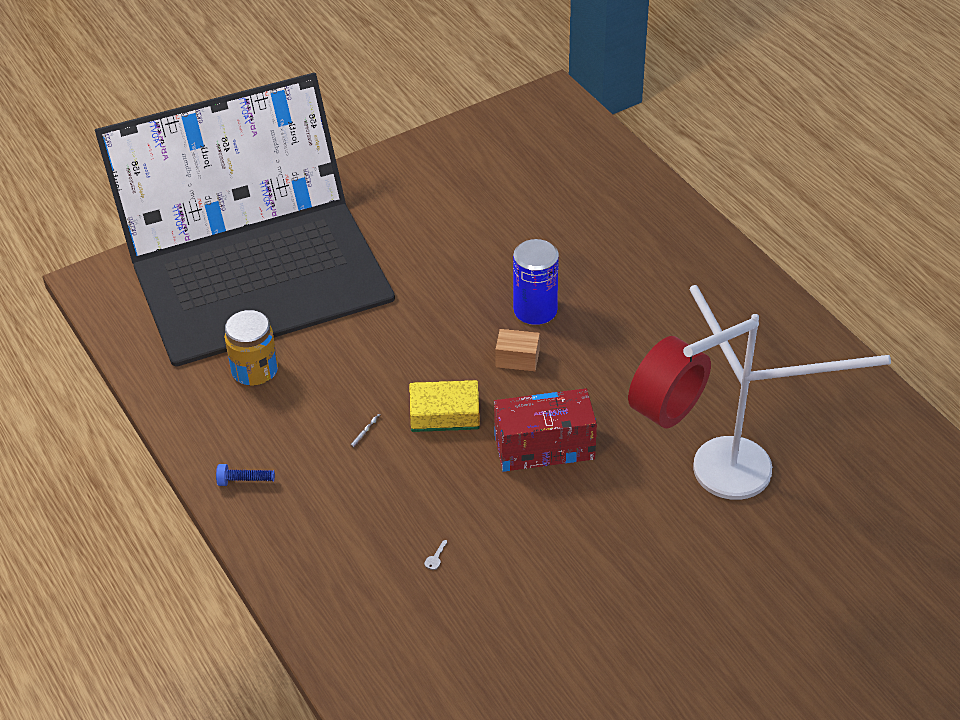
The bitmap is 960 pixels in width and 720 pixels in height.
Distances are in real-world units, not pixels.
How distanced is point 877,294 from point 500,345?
5.268 feet

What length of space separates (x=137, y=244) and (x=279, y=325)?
0.926 ft

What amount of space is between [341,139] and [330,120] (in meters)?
0.084

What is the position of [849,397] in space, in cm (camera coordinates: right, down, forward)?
(53.2, 5.4, 233.6)

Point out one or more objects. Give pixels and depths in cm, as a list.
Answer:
- key [435, 558]: 214.9 cm
- can [535, 281]: 237.6 cm

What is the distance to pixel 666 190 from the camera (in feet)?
8.705

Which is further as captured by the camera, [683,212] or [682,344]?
[683,212]

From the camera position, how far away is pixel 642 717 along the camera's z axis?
6.506 feet

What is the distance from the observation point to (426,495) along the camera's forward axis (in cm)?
222.6

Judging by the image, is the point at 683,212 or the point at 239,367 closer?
the point at 239,367

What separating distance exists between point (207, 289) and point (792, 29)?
95.74 inches

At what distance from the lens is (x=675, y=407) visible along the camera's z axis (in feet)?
6.606

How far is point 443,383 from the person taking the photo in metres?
2.318

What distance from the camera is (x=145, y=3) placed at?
455.1cm

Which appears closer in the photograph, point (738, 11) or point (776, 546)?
point (776, 546)

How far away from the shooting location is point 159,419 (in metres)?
2.330

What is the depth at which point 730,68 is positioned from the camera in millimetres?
4297

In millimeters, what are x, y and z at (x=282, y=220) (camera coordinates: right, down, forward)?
(-317, -224, 2600)
